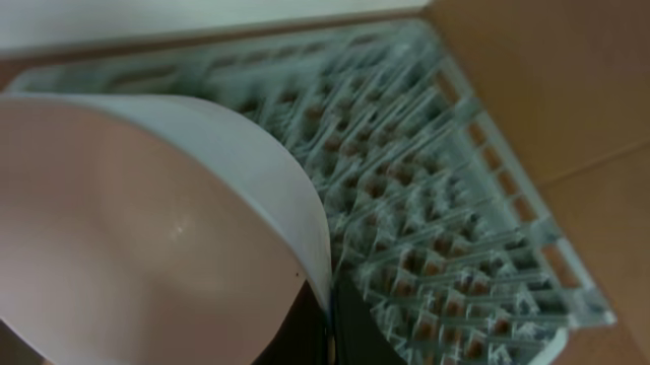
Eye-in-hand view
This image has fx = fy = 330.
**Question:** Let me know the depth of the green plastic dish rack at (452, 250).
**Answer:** 44.2 centimetres

